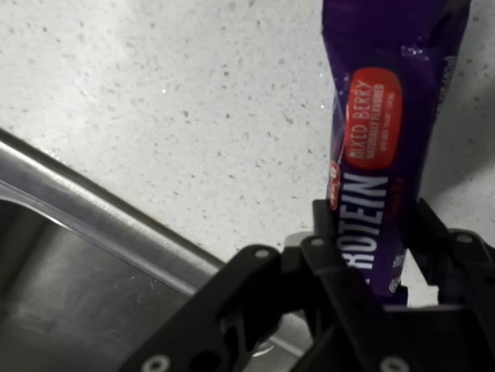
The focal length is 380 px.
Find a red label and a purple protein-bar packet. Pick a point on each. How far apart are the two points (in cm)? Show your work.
Red label: at (373, 109), depth ≈ 12.3 cm
Purple protein-bar packet: at (392, 39), depth ≈ 11.4 cm
Difference in the image plane ≈ 2.0 cm
Depth difference = 12.3 - 11.4 = 0.9 cm
Total distance = √(difference in the image plane² + depth difference²) = √(2.0² + 0.9²) = 2.2 cm
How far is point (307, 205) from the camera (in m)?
0.216
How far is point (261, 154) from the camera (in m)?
0.200
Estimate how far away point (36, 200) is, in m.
0.226
